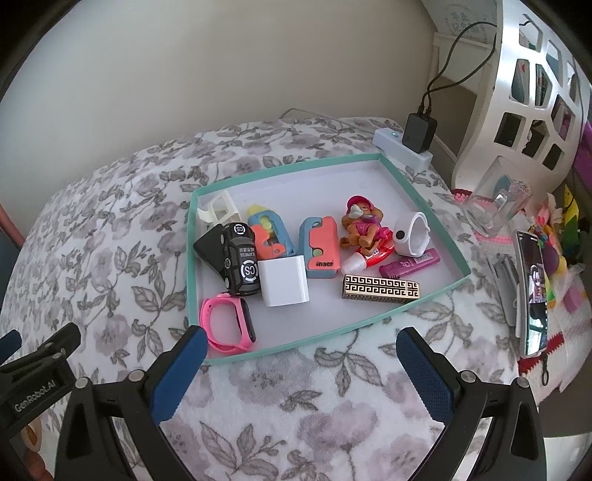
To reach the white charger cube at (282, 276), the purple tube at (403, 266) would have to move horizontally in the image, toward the left.
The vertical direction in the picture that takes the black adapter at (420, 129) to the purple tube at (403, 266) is down.
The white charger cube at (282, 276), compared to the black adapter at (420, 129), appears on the left side in the image.
